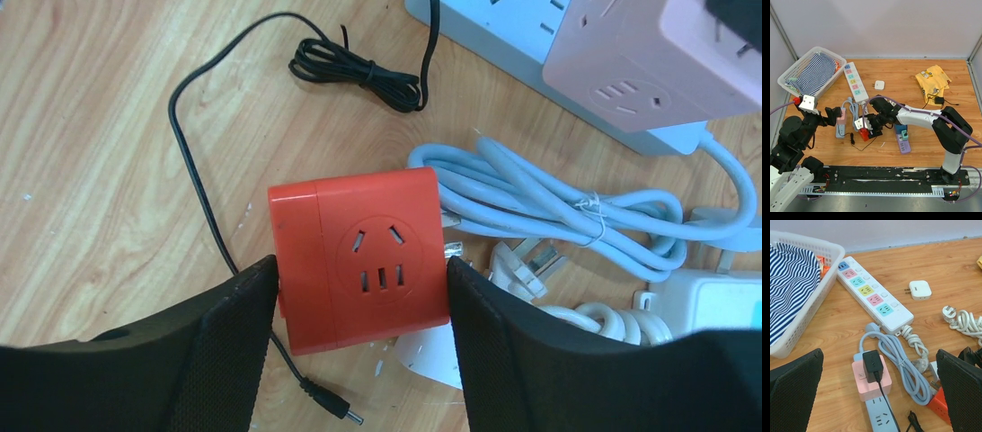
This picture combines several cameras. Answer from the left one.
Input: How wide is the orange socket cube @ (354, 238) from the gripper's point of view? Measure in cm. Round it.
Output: 5 centimetres
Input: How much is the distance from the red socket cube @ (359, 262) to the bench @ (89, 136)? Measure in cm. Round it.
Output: 13 centimetres
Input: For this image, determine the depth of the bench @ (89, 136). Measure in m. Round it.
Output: 0.16 metres
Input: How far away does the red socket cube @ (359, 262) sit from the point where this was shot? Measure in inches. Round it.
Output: 5 inches
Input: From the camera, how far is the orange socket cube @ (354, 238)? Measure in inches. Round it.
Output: 5 inches
